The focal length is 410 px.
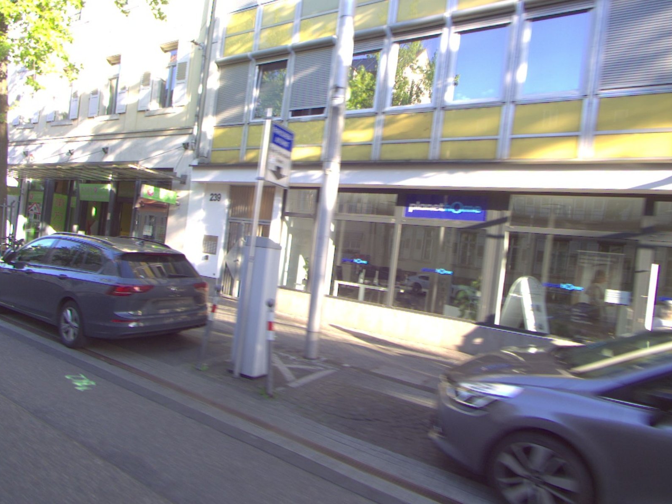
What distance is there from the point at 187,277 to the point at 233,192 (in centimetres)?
610

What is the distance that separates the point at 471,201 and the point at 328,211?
134 inches

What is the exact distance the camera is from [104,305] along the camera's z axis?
5.09 m

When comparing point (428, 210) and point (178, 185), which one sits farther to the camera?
point (178, 185)

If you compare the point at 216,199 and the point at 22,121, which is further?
the point at 22,121

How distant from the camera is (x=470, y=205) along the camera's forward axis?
821cm

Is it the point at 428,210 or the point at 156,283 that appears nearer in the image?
the point at 156,283

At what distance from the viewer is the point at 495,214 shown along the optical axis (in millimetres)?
7949

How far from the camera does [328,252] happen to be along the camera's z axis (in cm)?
624

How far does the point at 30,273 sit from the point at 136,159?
8270mm

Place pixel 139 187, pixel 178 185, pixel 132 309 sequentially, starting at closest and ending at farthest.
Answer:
pixel 132 309, pixel 178 185, pixel 139 187

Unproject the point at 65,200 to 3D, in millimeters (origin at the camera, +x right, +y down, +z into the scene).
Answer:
(-11126, -2035, 16849)

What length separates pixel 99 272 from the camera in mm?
5350

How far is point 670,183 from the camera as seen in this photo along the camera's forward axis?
6.41m

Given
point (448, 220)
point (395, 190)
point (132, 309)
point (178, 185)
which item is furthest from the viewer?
point (178, 185)

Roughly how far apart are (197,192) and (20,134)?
1168cm

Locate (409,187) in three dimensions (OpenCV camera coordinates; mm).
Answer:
(1524, -1274, 8674)

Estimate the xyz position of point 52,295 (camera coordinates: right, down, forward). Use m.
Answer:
(-3.88, 0.57, 5.56)

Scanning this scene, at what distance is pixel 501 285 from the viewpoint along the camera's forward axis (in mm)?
7822

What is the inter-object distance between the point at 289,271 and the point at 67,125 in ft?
37.7

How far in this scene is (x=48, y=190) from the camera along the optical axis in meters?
16.3

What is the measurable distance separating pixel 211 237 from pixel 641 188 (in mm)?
9635

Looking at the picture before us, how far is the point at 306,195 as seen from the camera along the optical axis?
1135 cm
